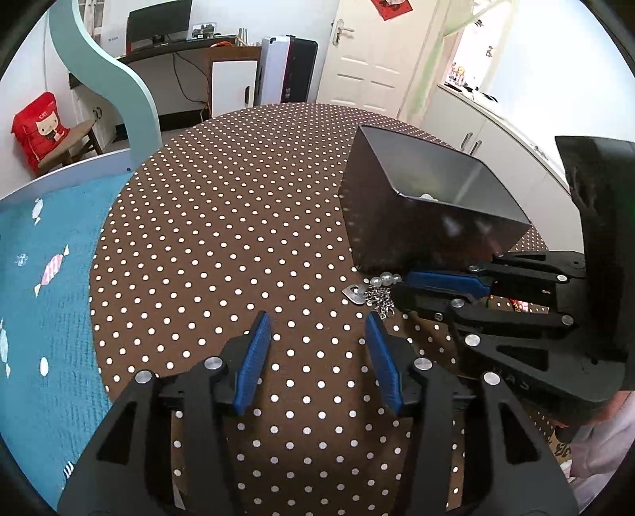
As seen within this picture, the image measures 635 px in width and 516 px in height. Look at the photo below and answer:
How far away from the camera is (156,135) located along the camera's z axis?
1.654ft

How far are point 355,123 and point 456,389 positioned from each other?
37.9 cm

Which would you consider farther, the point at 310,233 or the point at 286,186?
the point at 286,186

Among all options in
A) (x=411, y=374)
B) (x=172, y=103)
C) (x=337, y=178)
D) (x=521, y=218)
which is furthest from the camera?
(x=172, y=103)

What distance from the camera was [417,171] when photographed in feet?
0.68

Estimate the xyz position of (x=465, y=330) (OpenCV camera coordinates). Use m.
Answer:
(0.066, 0.033, 0.090)

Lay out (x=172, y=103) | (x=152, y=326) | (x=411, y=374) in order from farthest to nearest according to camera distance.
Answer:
(x=172, y=103) → (x=152, y=326) → (x=411, y=374)

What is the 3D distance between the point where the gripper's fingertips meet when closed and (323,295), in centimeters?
2.0

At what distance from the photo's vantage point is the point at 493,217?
12.8cm

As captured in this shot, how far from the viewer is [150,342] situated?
105mm

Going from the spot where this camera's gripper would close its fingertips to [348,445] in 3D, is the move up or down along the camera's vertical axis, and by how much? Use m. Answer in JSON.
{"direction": "down", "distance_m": 0.061}

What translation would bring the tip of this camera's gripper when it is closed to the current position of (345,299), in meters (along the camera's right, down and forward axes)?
(0.017, -0.008, 0.019)

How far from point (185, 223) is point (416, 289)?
0.17m

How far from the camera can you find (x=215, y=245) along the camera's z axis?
0.507 ft

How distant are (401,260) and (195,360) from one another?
13.8 cm

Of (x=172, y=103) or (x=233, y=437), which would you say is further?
(x=172, y=103)

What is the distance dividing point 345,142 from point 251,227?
0.19 meters

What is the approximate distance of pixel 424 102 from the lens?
1.90m

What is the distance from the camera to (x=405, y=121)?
206.9cm

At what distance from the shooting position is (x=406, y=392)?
6.4 centimetres

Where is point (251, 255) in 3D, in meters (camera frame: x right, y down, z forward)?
(-0.044, -0.001, 0.156)

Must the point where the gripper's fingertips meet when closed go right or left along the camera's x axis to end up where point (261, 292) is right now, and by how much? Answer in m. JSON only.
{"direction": "left", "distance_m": 0.033}

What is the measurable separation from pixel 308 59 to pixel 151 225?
1.61 m

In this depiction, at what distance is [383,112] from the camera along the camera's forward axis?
1962 millimetres

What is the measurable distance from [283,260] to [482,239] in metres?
0.14

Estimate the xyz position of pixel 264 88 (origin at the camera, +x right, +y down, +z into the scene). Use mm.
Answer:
(-354, -1097, 1297)

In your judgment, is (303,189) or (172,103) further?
(172,103)
